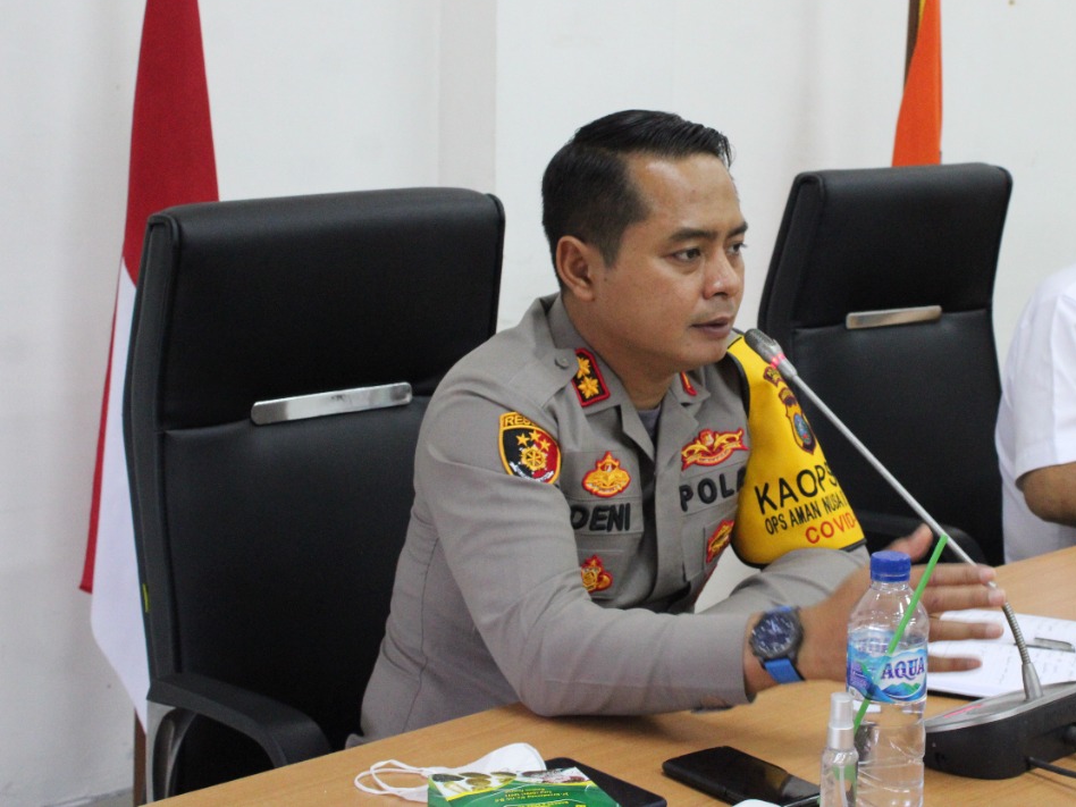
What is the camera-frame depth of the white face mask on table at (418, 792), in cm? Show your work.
Edges: (353, 785), (544, 760)
Actual span across the view ~ 16.3 cm
Span in pixels = sqrt((544 - 353)**2 + (785 - 760)**2) = 193 px
Focal length ~ 3170 px
Distance from the camera = focal length * actual span / span in pixels = 3170 * 16.3 / 193 = 267.7 cm
